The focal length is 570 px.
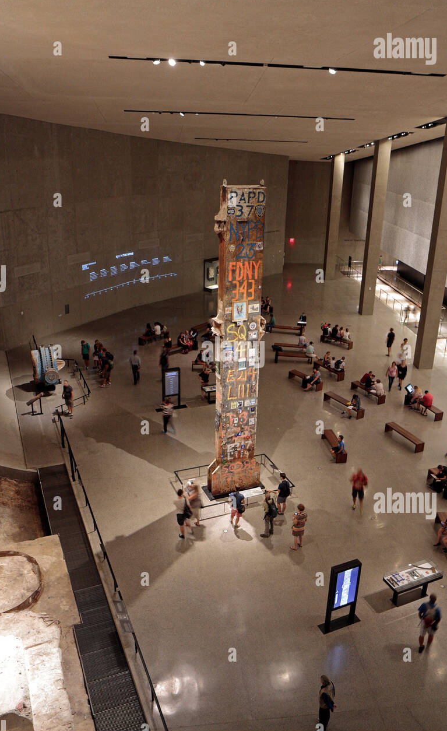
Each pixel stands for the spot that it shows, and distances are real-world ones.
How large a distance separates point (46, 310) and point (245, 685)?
1741 cm

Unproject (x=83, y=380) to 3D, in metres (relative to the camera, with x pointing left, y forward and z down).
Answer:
(4.48, 18.43, 0.50)

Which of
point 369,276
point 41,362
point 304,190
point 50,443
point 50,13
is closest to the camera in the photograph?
point 50,13

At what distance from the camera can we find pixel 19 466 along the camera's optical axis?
43.9 ft

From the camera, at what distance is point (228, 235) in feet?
36.5

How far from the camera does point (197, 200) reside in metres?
30.3

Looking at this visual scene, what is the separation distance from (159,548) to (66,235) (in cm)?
1562

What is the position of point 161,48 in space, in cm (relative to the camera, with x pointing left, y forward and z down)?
(100, 938, -510)

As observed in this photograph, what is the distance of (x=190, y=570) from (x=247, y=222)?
264 inches

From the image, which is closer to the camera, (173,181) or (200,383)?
(200,383)

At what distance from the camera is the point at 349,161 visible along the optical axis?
44744mm

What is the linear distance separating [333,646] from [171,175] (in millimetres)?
24169

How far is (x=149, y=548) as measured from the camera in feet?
36.3

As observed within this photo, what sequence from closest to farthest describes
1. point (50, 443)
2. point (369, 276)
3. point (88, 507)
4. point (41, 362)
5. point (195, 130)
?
1. point (88, 507)
2. point (50, 443)
3. point (41, 362)
4. point (195, 130)
5. point (369, 276)

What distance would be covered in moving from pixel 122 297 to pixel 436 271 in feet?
47.1

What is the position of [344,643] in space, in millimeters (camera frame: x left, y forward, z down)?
(-1944, 9049, 4462)

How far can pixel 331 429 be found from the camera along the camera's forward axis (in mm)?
16006

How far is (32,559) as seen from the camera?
992 centimetres

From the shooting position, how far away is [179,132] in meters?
23.4

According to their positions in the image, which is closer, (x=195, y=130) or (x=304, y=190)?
(x=195, y=130)

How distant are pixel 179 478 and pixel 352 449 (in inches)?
187

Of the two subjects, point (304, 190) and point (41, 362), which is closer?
point (41, 362)

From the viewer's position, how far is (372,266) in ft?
87.8
